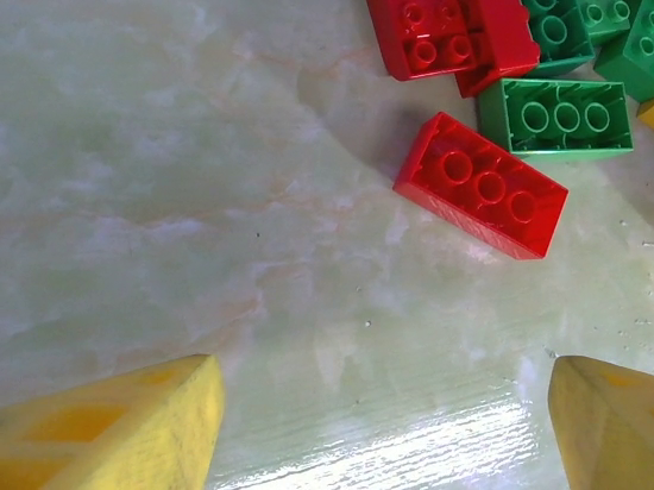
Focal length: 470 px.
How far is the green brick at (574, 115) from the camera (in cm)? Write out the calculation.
Actual size ≈ 6.8 cm
Edges: (478, 119), (627, 113)
Size in the image = √((627 - 478)² + (119 - 113)²) = 149 px
Depth = focal length × actual size / size in the image = 470 × 6.8 / 149 = 21.4 cm
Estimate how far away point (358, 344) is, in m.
0.180
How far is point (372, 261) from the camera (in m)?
0.186
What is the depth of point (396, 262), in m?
0.189
